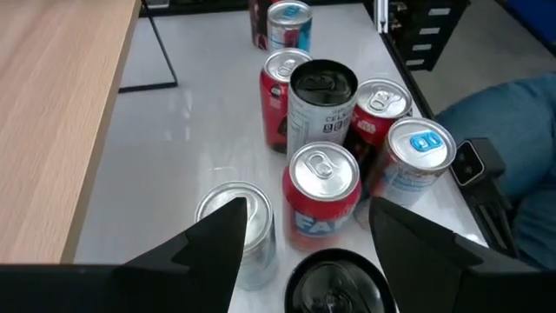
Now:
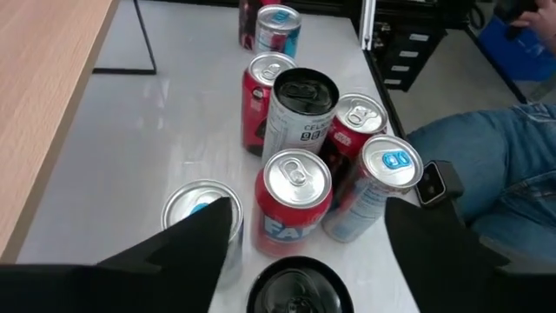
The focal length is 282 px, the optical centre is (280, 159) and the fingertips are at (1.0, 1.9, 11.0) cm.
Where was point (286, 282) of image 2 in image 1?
[322, 275]
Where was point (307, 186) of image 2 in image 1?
[335, 178]
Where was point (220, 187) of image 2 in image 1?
[248, 187]
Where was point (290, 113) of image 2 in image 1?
[309, 106]
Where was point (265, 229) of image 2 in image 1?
[296, 224]
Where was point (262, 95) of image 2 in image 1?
[280, 92]
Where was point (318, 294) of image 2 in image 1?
[355, 285]
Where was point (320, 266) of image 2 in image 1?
[355, 258]
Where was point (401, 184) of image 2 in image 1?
[434, 166]
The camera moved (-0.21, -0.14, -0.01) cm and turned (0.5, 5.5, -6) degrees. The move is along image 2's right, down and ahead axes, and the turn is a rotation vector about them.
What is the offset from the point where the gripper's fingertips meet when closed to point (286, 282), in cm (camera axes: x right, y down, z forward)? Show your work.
Match in image 1: (322, 275)
Lens distortion: small
With the camera's turn undone = (322, 275) rotated by (-0.5, -5.5, 6) degrees = (282, 279)
Parallax in x = 282 - 286 = -4 px, too small to triangulate
Depth ≈ 14.7 cm
Right of the camera = (x - centre x) × depth / focal length = (286 - 280) × 14.7 / 282 = 0.3 cm
Down from the camera = (y - centre y) × depth / focal length = (282 - 159) × 14.7 / 282 = 6.4 cm
Offset = (right, down, depth) - fingertips = (0.3, 6.4, 14.7) - (1.0, 1.9, 11.0) = (-0.7, 4.5, 3.7) cm
Between the fingers? no
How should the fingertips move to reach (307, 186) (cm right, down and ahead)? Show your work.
Match in image 1: (335, 178)
Lens distortion: small
With the camera's turn undone = (335, 178) rotated by (-0.5, -5.5, 6) degrees = (305, 184)
Parallax in x = 305 - 307 = -2 px, too small to triangulate
Depth ≈ 21.8 cm
Right of the camera = (x - centre x) × depth / focal length = (307 - 280) × 21.8 / 282 = 2.1 cm
Down from the camera = (y - centre y) × depth / focal length = (186 - 159) × 21.8 / 282 = 2.1 cm
Offset = (right, down, depth) - fingertips = (2.1, 2.1, 21.8) - (1.0, 1.9, 11.0) = (1.1, 0.2, 10.8) cm
Between the fingers? no
